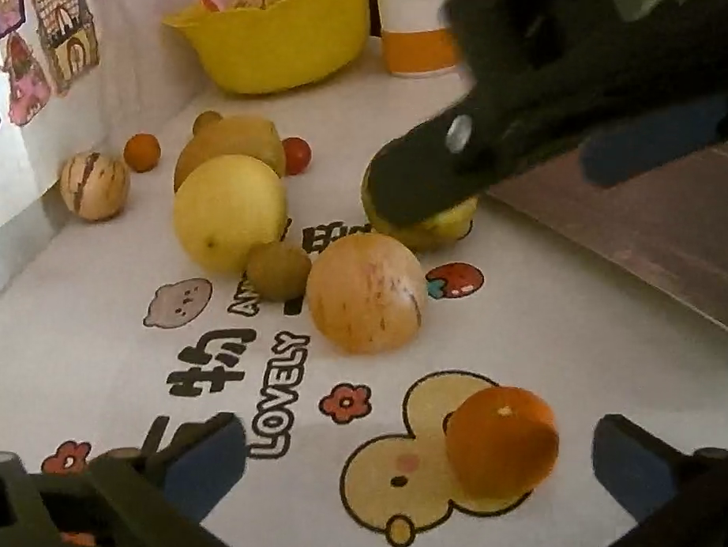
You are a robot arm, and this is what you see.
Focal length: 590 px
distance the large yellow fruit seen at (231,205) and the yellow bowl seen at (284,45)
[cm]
28.6 cm
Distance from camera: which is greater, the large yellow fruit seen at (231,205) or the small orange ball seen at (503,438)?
the large yellow fruit
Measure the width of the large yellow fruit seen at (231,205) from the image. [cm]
5.5 cm
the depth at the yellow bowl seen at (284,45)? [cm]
47.6 cm
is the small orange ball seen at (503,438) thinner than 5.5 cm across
yes
